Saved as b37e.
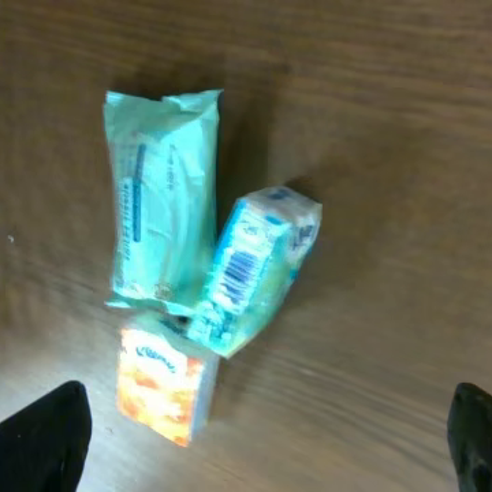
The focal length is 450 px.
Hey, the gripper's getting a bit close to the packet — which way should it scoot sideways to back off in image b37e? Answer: Right.
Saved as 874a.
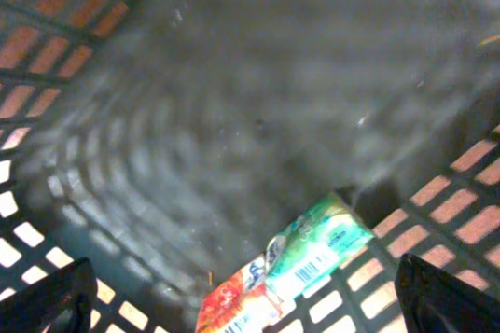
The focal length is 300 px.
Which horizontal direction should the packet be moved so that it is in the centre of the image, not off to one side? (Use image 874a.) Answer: Left.
